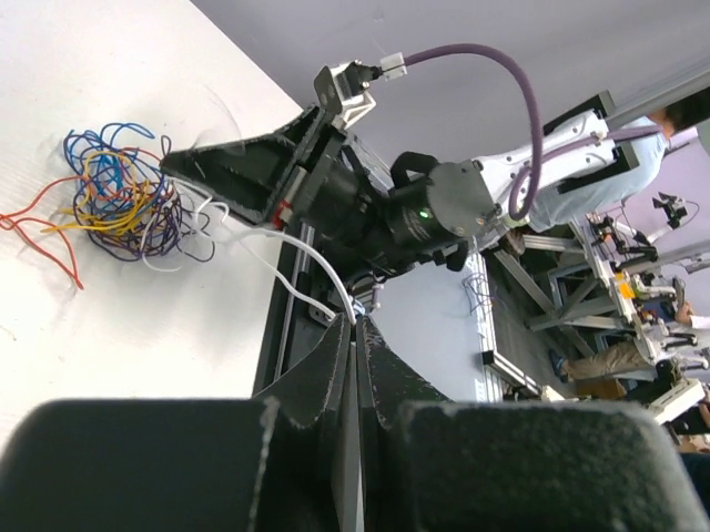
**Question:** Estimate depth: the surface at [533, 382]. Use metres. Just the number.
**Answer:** 1.030

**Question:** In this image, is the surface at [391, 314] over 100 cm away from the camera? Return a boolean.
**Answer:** False

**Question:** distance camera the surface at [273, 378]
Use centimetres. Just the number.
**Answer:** 46.6

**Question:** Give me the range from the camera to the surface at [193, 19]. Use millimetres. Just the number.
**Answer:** 559

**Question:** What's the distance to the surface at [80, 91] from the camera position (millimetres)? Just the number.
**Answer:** 397

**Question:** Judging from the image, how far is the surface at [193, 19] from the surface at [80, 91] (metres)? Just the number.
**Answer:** 0.233

